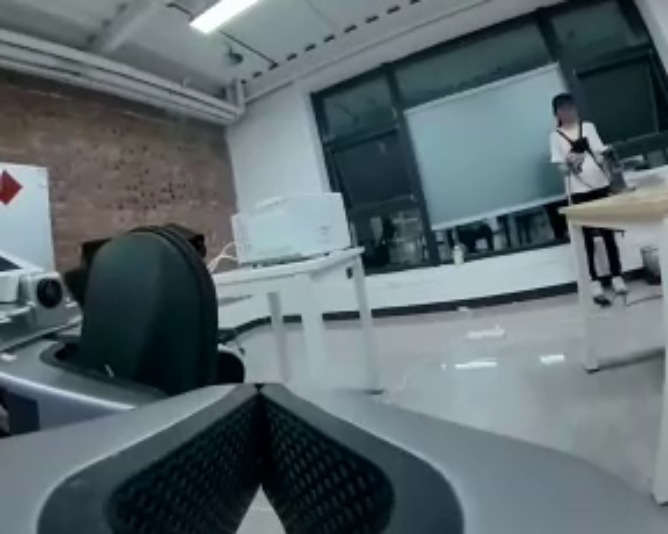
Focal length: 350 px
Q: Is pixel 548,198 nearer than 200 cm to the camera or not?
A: No.
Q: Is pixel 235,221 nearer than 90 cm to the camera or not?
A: No.
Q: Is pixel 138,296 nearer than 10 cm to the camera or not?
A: No.
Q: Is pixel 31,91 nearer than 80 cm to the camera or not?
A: No.
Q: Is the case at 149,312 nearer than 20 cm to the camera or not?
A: Yes.
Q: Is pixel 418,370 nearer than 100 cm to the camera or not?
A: No.
